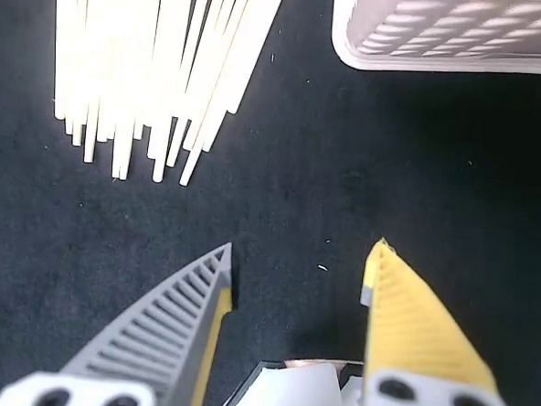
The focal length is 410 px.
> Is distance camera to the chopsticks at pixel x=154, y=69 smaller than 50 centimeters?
yes
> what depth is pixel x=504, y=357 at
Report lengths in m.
about 0.265 meters
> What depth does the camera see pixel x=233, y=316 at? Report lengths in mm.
about 266 millimeters
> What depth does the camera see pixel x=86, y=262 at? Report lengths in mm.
about 262 millimeters
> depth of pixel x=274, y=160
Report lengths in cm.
about 24.9 centimeters
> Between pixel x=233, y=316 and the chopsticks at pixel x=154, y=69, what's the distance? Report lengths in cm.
about 15.9 centimeters
